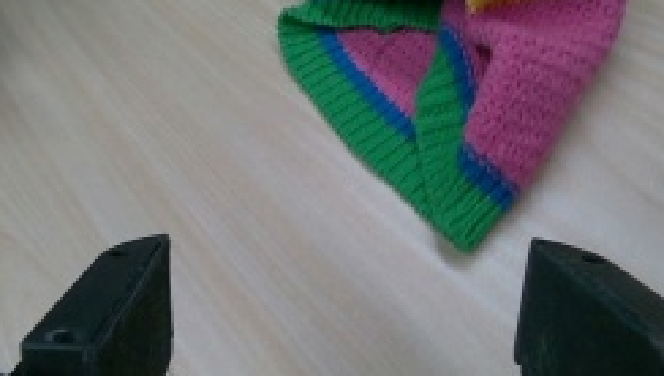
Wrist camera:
Judging by depth only, is the spot at 61,9 nearer to the viewer than the knit garment at pixel 461,55? Nope
Judging by depth only, is the spot at 183,322 nearer to the viewer than the spot at 58,36? Yep
How far is the spot at 662,202 from me, looking through this camera? (Unit: millimetres) Around 189 millimetres.
Let me know the depth of the spot at 537,145. (Unit: millimetres) About 190 millimetres from the camera.
The spot at 297,224 — depth? (Unit: millimetres) 210 millimetres.
